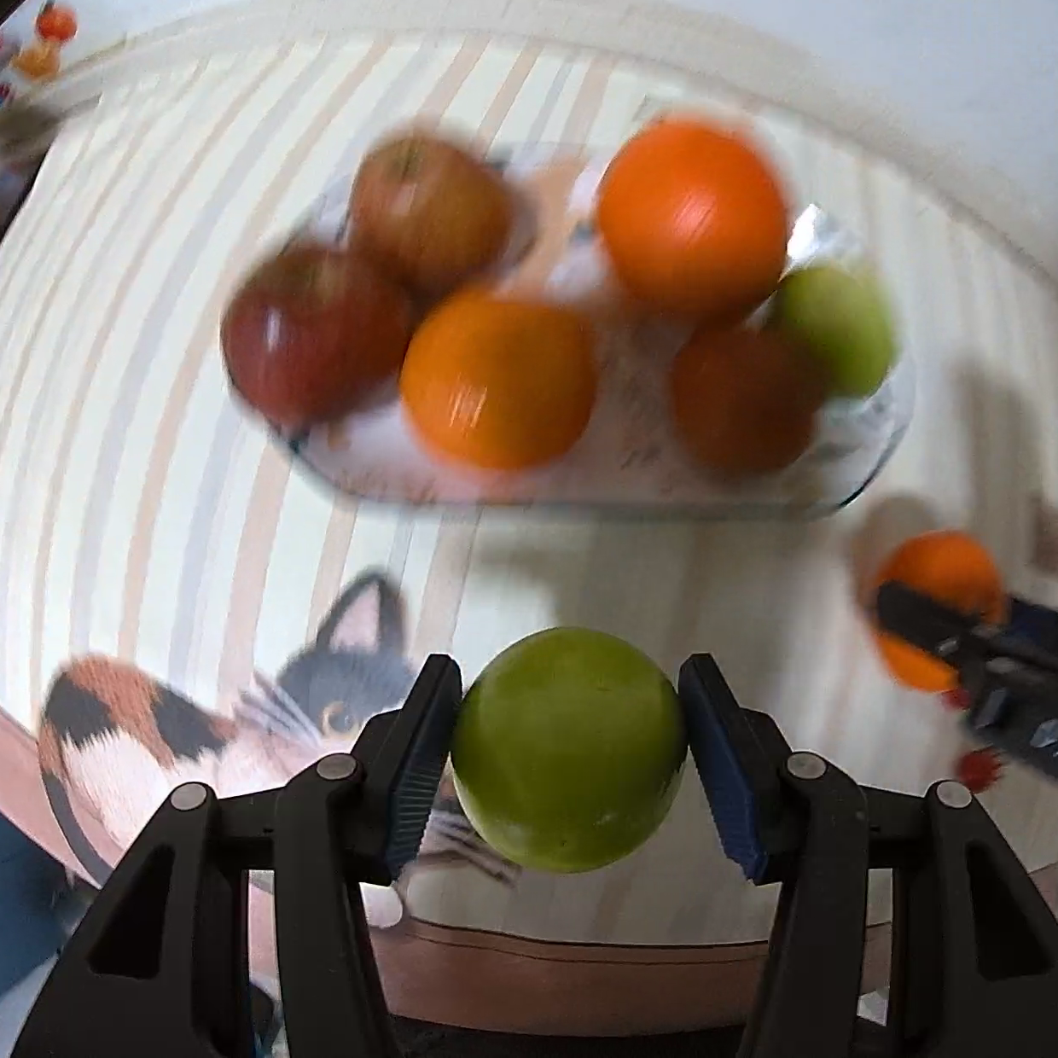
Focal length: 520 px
Question: If a scanner bar swept this photo starting at its right side, which would it pass over sooner, the green apple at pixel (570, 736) or the brownish round fruit at pixel (314, 328)?
Answer: the green apple

Question: Should I advise someone starting from the brownish round fruit at pixel (314, 328) to search to the left in the image for the green apple?
Answer: no

Question: Counting pixel rows from the top of the image, which of the orange at pixel (499, 378) or the green apple has the higher row index?
Answer: the green apple

